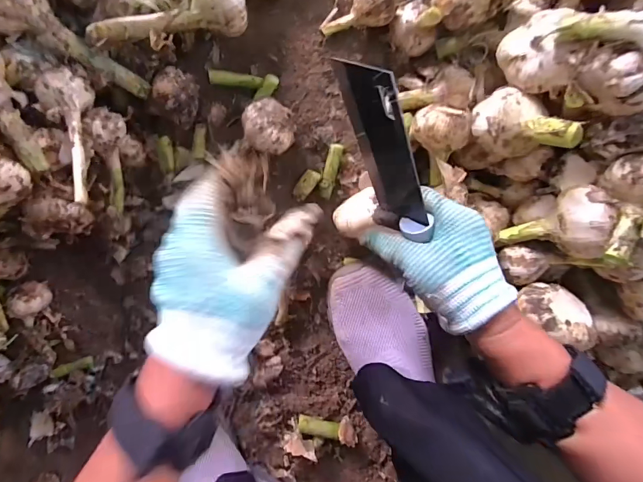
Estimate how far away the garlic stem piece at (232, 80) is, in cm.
38.9
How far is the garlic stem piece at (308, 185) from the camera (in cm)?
40.6
